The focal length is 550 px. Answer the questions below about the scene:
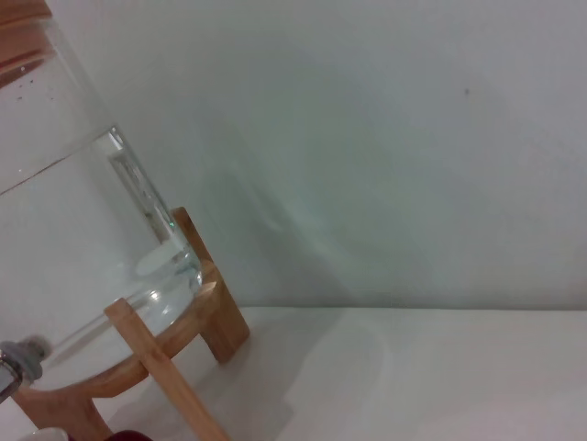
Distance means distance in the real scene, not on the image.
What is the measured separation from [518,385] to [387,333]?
0.396 ft

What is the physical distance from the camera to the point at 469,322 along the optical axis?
42.1 centimetres

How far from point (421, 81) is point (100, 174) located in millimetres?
213

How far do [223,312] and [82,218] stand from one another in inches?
7.85

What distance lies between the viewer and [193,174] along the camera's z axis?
53.0cm

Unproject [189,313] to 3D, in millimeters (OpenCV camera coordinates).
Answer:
(-76, 62, 383)

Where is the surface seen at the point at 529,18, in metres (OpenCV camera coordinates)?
(0.126, -0.112, 0.306)

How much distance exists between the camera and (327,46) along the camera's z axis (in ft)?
1.244

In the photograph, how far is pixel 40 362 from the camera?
370mm

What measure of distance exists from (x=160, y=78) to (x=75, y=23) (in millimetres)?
98

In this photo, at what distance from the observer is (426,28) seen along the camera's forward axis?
1.109 feet

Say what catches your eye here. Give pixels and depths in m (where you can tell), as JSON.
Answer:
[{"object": "stand", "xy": [156, 367], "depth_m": 0.342}, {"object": "cup", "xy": [128, 435]}, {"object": "faucet", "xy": [18, 363], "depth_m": 0.360}, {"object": "jar", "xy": [73, 229], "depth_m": 0.346}]

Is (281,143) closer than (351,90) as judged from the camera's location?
No

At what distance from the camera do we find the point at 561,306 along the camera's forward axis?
39.6 centimetres

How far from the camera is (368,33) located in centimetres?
35.9

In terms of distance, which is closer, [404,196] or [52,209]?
[52,209]

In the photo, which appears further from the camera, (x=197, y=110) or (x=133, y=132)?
(x=133, y=132)

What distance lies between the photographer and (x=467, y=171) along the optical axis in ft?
1.235
